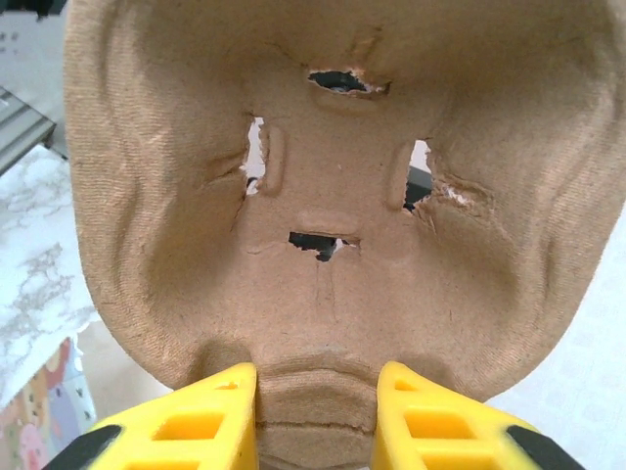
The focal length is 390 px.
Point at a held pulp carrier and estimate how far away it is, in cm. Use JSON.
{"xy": [333, 196], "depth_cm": 11.2}
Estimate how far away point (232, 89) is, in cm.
9.0
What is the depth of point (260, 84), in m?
0.094
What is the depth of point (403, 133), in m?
0.105
